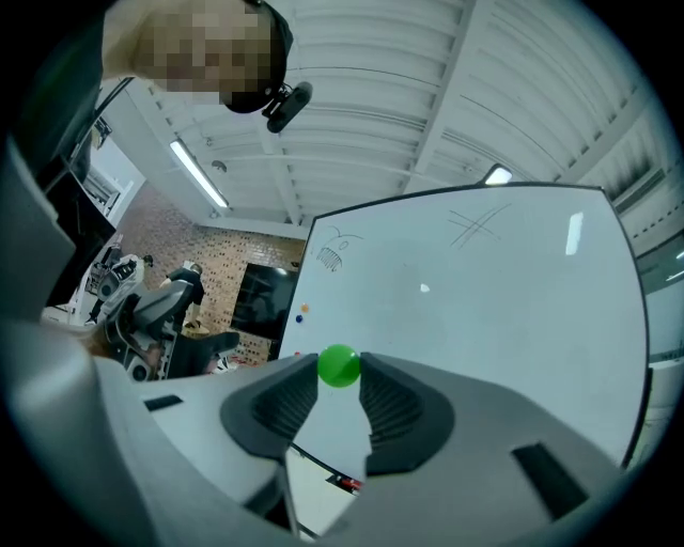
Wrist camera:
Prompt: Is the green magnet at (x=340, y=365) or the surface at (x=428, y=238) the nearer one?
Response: The nearer one is the green magnet at (x=340, y=365).

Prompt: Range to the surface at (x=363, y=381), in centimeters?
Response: The surface at (x=363, y=381) sits about 9.7 cm away.

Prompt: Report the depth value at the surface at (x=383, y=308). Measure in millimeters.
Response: Estimated at 409 mm.

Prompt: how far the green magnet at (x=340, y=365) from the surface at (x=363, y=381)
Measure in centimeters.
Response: Straight line: 2.0 cm.

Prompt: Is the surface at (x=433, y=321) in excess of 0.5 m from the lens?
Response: No.

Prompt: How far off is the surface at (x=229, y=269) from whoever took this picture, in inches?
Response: 89.9 in from the camera.

